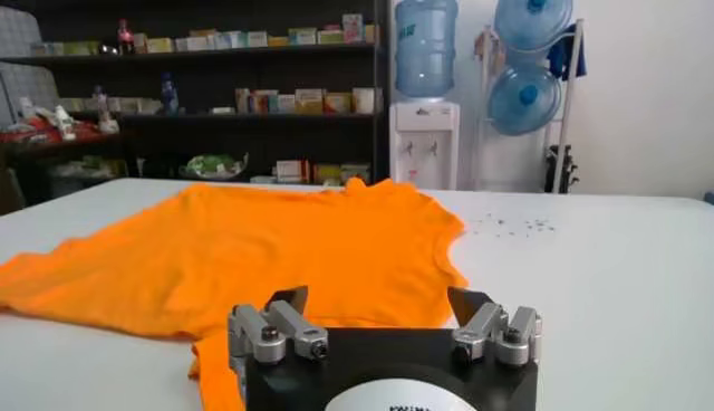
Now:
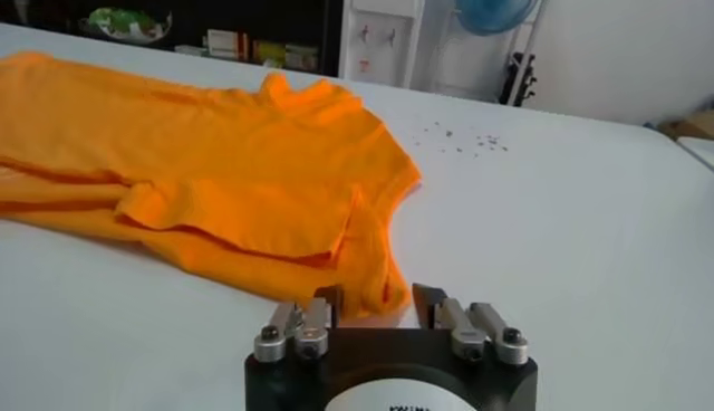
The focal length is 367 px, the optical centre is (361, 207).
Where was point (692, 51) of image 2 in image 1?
out of view
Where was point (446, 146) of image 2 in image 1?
[499, 232]
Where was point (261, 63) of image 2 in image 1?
[322, 183]
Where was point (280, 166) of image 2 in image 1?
[371, 258]
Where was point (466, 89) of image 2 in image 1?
[510, 183]
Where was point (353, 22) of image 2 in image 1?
[399, 140]
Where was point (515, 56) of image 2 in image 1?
[552, 148]
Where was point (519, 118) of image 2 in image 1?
[564, 202]
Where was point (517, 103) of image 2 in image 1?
[562, 189]
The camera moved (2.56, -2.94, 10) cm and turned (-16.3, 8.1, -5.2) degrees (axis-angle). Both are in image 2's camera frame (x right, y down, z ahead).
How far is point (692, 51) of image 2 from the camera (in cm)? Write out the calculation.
Match in image 1: out of view, so can't triangulate
Estimated depth ≈ 160.3 cm
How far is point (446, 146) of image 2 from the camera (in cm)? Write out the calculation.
Match in image 1: (499, 232)
Lens distortion: small
With the camera's turn undone = (499, 232) rotated by (16.3, -8.1, 5.2) degrees = (446, 137)
Shift in y = 137 − 146 = -9 px, too small to triangulate
Estimated depth ≈ 43.0 cm
